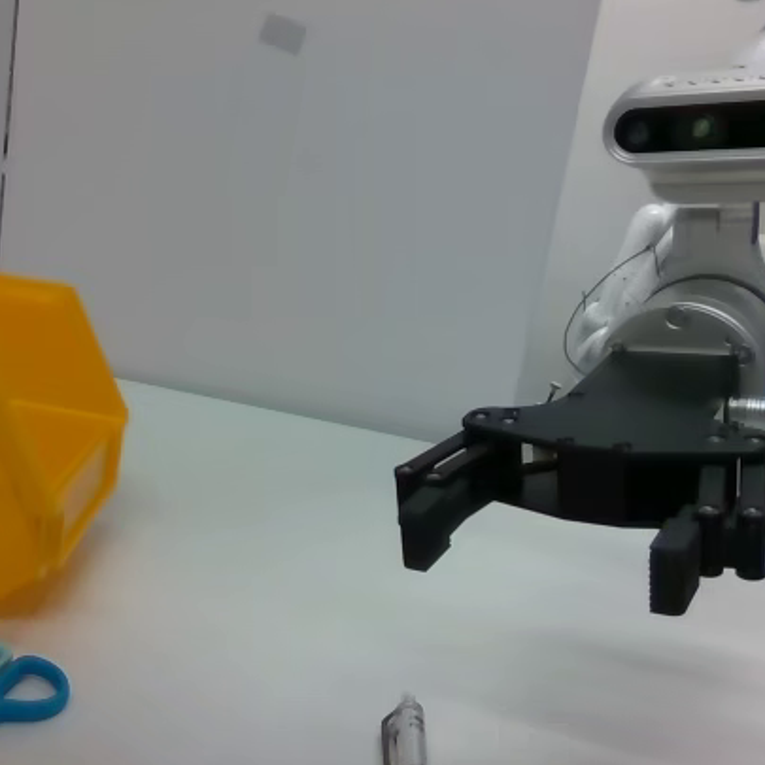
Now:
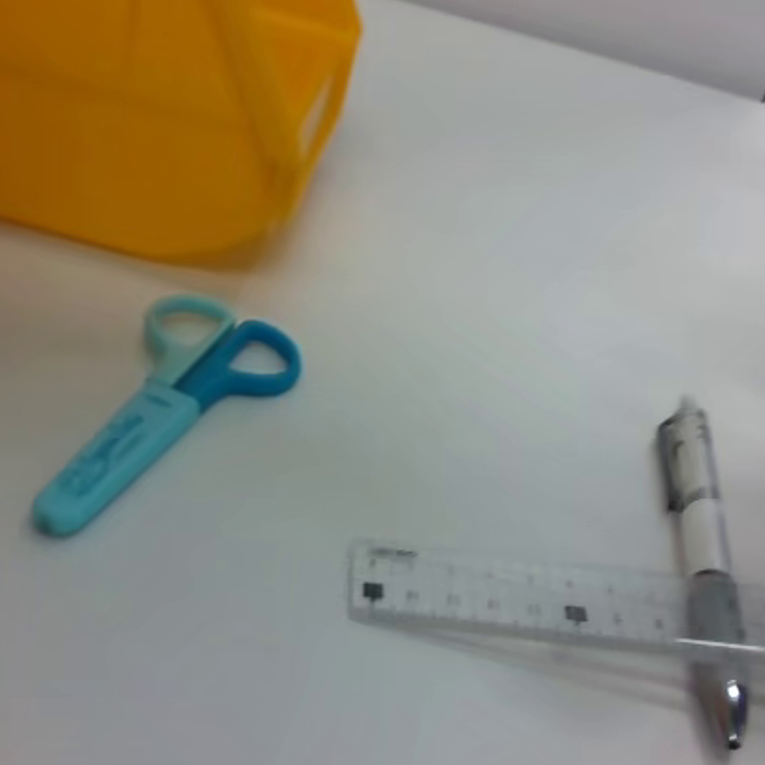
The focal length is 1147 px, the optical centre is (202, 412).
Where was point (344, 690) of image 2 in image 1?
out of view
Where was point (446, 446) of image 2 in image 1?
[195, 750]
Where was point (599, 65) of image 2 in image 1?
[363, 434]
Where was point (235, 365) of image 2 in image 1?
[8, 696]
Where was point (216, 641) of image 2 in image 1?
out of view
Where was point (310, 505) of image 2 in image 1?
out of view
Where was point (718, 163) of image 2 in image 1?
hidden
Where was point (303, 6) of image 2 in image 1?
[77, 398]
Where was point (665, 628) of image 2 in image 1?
out of view
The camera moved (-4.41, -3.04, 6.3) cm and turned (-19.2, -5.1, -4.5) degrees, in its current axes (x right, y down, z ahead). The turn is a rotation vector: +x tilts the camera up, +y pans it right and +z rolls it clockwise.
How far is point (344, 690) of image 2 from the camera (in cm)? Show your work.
Same point in image 1: out of view, so can't triangulate
Depth ~ 26.9 cm
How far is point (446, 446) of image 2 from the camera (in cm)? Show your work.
Same point in image 1: (195, 750)
Lens distortion: small
Corrected for the turn = (195, 750) rotated by (19.2, 5.1, 4.5) degrees = (286, 359)
Parallax in x = 286 - 446 = -160 px
Pixels from centre = 286 - 202 = 84 px
Depth = (focal length * move right - pixels from centre * move ahead) / parallax = (1147 * (-4.41) - 84 * 6.3) / (-160) = (-5058.27 - 529.2) / (-160) = -5587.47 / (-160) = 34.9 cm
